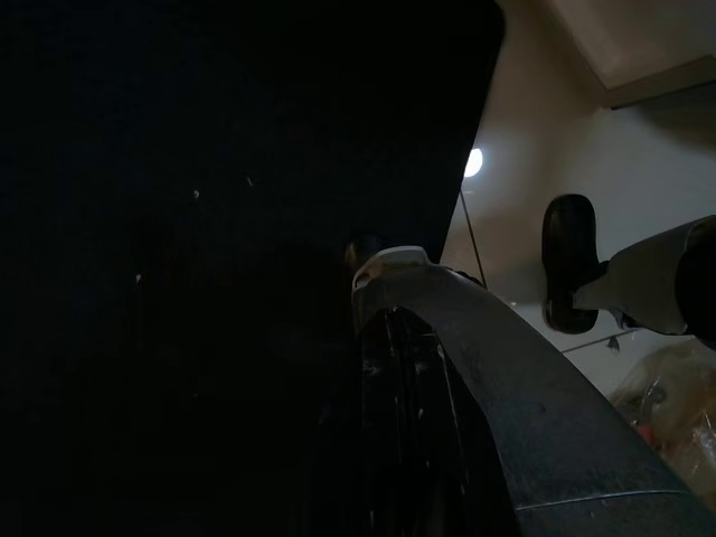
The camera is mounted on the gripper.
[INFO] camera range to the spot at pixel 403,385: 0.08 m.
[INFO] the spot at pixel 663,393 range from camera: 0.66 m.
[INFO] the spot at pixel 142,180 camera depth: 0.57 m.
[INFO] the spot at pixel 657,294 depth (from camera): 0.37 m.
